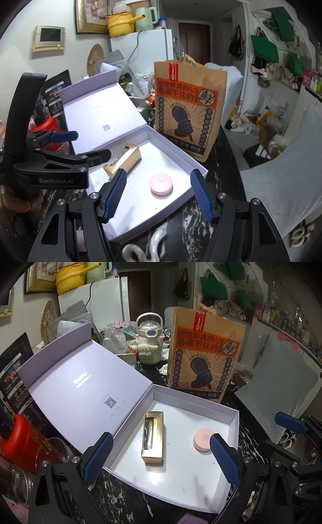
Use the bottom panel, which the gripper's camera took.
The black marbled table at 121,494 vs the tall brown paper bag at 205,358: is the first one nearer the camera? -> yep
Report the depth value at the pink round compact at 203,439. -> 0.235 meters
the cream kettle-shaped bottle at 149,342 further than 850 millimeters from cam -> nope
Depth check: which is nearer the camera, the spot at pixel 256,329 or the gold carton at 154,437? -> the gold carton at 154,437
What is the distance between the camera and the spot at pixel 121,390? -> 0.253 meters
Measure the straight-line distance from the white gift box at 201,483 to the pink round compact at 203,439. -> 0.094 meters
